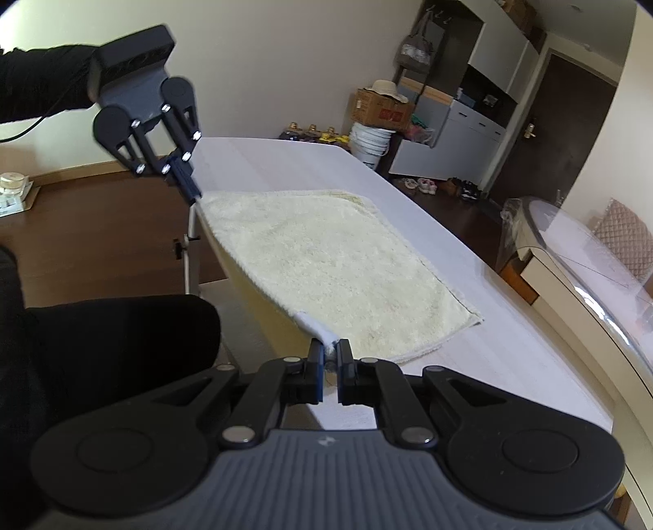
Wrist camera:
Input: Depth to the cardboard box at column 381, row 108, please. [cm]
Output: About 184.8 centimetres.
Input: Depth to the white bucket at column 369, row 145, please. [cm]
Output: About 201.7 centimetres.
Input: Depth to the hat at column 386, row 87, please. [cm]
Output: About 184.8 centimetres.
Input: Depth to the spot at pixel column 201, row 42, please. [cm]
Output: About 119.8 centimetres.
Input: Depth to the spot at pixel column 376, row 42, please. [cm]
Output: About 170.0 centimetres.
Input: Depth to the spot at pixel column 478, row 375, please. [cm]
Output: About 26.7 centimetres.
